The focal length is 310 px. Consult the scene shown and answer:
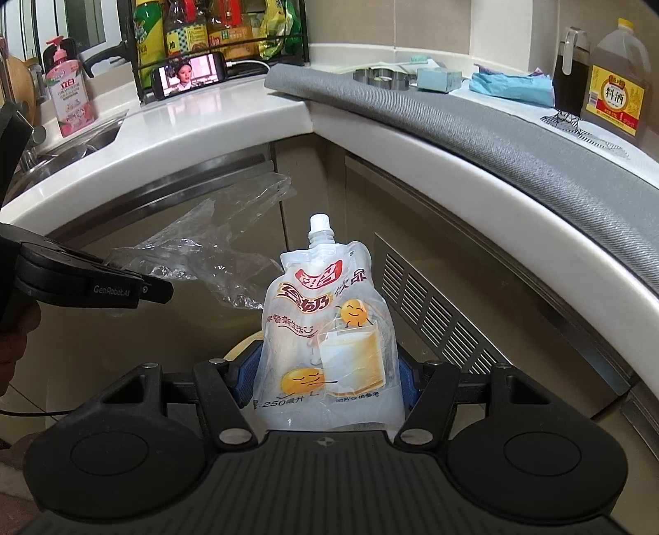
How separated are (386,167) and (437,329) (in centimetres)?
17.8

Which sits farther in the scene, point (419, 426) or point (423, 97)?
point (423, 97)

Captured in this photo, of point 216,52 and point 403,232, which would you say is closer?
point 403,232

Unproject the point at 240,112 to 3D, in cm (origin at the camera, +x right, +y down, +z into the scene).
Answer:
(-9.9, -18.5, 30.6)

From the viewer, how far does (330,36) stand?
554 mm

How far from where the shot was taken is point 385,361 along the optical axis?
0.125m

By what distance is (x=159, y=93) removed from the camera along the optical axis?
1.640ft

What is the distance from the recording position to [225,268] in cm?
21.6

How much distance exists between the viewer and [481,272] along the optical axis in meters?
0.227

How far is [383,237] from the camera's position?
346 mm

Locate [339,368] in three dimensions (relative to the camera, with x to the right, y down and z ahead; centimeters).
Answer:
(0.5, 3.9, 12.6)

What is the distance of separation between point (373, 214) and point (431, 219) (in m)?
0.095

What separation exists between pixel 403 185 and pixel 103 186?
305mm

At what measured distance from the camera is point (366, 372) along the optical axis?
122 millimetres

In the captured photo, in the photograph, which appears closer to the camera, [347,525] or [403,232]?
[347,525]

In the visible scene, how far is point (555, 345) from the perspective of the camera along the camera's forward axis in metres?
0.176

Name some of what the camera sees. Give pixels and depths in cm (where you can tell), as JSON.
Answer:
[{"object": "brown bottle", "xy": [618, 86]}, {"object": "drink pouch", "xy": [329, 329], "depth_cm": 14.8}, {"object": "slatted vent panel", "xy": [436, 304], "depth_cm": 30.1}, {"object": "phone", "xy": [190, 74], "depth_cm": 51.3}, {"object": "grey mat", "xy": [453, 123], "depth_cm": 18.3}]

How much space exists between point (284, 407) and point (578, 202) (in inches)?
7.09
